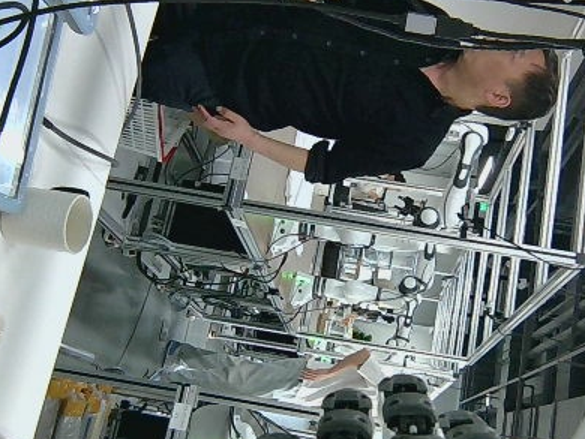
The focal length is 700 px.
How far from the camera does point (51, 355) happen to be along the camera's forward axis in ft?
3.842

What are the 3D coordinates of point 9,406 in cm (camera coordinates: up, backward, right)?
(-28.3, -106.3, -42.4)

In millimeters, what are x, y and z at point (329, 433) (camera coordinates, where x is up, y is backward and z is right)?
(-65, -207, 11)

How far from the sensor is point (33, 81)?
0.964 meters

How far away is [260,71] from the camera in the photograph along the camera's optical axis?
1.759 meters

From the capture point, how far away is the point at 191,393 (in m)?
2.152

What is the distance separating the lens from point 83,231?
1.043 metres

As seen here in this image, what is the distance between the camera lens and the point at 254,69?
1.762 meters

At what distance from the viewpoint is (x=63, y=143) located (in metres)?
1.119

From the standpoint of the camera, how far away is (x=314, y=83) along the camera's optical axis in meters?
1.735

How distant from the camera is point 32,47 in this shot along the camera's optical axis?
3.080 feet
